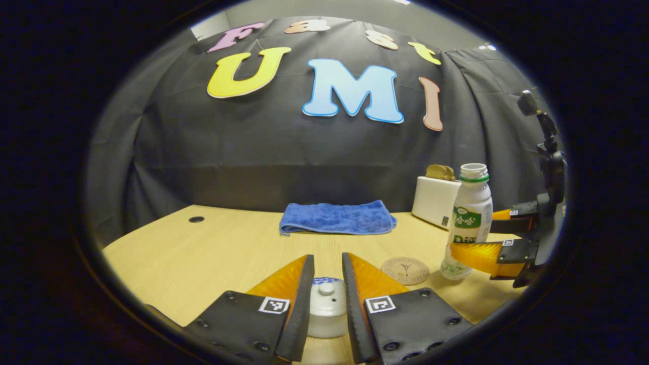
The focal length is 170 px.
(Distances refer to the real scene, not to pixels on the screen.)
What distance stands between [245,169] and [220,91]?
1.287ft

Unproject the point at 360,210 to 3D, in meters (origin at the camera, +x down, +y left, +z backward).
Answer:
(0.098, -0.121, -0.527)

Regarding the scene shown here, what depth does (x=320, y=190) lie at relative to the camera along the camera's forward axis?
57.1cm

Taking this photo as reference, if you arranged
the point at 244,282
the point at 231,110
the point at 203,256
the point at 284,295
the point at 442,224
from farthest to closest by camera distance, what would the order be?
the point at 231,110
the point at 442,224
the point at 203,256
the point at 244,282
the point at 284,295

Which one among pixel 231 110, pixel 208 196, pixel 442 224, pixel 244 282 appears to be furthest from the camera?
pixel 208 196

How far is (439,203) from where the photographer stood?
0.43 m

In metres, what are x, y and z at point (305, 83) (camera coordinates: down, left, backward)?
(-0.446, 0.076, -0.509)

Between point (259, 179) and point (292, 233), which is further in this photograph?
point (259, 179)

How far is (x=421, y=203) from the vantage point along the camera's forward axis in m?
0.52

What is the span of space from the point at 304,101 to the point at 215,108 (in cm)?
36.1

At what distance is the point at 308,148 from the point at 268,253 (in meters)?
0.40

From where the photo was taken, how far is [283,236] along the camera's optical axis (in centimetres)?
39.6

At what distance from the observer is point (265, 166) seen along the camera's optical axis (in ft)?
1.75

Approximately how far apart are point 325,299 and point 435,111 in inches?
34.00

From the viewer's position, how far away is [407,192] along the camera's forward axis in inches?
23.81

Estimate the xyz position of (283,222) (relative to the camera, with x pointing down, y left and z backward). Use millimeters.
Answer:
(121, 116, -432)

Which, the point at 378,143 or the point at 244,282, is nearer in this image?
the point at 244,282

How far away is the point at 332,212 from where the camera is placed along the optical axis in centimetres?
51.9

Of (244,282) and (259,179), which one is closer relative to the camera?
(244,282)

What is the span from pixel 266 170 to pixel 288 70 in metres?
0.48

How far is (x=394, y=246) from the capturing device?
1.156 feet

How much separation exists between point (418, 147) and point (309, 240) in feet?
1.91

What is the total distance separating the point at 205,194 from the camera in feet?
1.71
